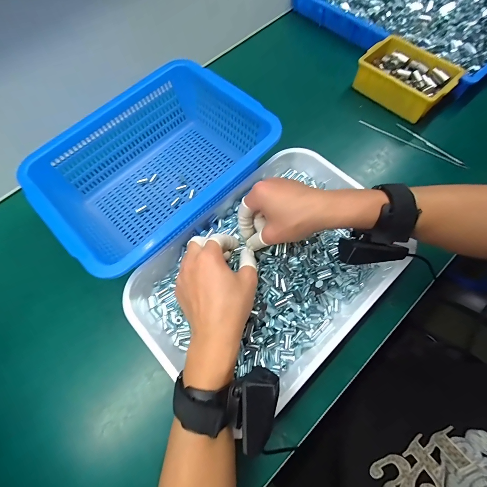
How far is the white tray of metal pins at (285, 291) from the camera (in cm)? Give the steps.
Edge pixels: (155, 357), (360, 187)
Actual span ~ 35.9 cm
Span in pixels = sqrt((360 - 155)**2 + (357 - 187)**2) = 266 px
Focal length ~ 260 px
Distance from the camera = focal length * actual span / span in pixels = 260 * 35.9 / 266 = 35.1 cm
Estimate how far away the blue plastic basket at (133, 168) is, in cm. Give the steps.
Edge pixels: (55, 236), (239, 88)
Actual span ~ 35.6 cm
Span in pixels = sqrt((239 - 55)**2 + (236 - 88)**2) = 236 px
Distance from the camera = focal length * actual span / span in pixels = 260 * 35.6 / 236 = 39.2 cm
